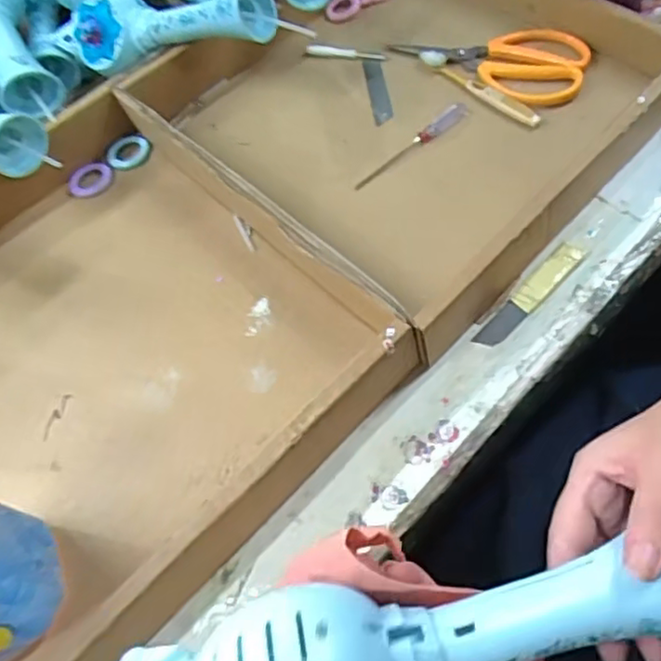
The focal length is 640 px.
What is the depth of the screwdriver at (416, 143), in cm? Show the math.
Opposite edges: (356, 191), (464, 106)
Actual size across the view ≈ 11.7 cm
Size in the image = √((464 − 356)² + (191 − 106)²) = 137 px
Depth = focal length × actual size ÷ size in the image = 640 × 11.7 ÷ 137 = 54.7 cm
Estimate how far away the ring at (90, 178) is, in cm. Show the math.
Opposite edges: (68, 193), (112, 169)
Actual size across the view ≈ 4.4 cm
Size in the image = √((112 − 68)² + (193 − 169)²) = 50 px
Depth = focal length × actual size ÷ size in the image = 640 × 4.4 ÷ 50 = 56.3 cm
